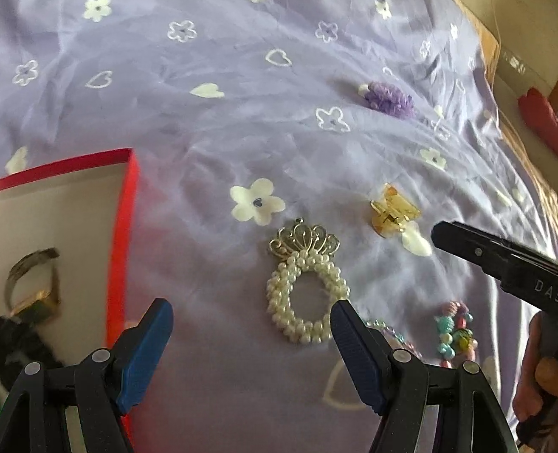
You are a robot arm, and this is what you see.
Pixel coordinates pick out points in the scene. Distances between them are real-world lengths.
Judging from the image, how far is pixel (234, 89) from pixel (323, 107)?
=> ~10.5 centimetres
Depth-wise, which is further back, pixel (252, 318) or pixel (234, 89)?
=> pixel (234, 89)
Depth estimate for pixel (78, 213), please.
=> ~16.6 centimetres
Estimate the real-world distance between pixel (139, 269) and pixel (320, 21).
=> ~46.0 centimetres
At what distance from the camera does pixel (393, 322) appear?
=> ~17.1 centimetres
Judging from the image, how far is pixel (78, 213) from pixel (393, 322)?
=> ~25.9 centimetres
